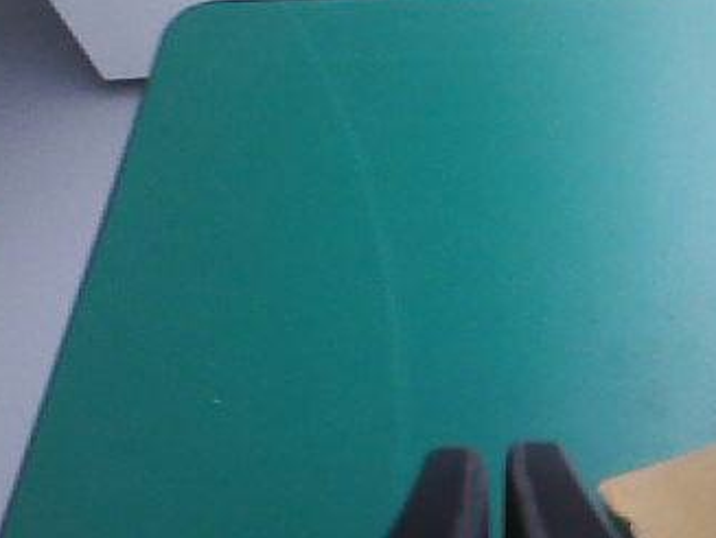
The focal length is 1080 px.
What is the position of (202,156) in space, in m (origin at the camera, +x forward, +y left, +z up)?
(0.653, 0.091, 0.067)

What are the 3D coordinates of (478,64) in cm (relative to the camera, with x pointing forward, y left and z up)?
(64.7, -7.2, 12.4)

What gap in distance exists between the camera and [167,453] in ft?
1.806

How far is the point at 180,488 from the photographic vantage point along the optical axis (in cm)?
53.9

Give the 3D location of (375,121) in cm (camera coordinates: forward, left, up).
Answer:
(63.9, -1.0, 8.7)

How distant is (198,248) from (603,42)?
26.6 centimetres

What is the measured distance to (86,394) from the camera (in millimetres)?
580

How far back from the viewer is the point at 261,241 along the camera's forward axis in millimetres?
610

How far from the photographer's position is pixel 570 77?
0.626 metres

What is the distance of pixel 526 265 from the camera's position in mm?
564

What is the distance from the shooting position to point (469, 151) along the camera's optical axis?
0.613 m

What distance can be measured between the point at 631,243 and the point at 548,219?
47 millimetres

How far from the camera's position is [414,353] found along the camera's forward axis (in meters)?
0.551

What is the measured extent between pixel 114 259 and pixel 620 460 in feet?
0.988

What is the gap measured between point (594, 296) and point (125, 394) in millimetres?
244

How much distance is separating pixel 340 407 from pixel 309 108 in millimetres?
202

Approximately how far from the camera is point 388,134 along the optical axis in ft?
2.074

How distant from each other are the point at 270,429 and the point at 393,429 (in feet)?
0.201
